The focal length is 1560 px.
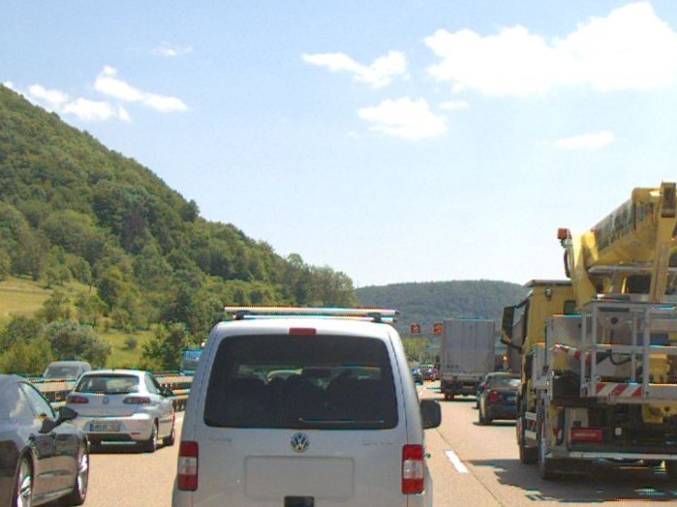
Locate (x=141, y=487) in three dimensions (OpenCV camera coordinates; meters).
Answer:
(-2.50, 2.83, 19.80)

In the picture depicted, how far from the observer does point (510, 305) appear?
26717 millimetres

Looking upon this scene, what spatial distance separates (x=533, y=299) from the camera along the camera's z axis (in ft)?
84.7

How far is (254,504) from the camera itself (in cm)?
957

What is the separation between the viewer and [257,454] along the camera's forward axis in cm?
959

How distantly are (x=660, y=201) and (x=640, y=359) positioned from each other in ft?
8.59

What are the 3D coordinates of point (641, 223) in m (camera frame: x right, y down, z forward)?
(3.83, -0.36, 19.70)

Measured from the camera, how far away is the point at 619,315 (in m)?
19.5

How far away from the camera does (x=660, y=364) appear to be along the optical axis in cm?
1948

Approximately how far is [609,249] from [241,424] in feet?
45.7

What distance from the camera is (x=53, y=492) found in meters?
15.8

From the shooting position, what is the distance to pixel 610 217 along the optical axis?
22.8m

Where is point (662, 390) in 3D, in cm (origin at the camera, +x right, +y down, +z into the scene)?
(394, 158, 1883)

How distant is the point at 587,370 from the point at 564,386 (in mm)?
887

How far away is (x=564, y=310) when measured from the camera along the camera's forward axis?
25685mm
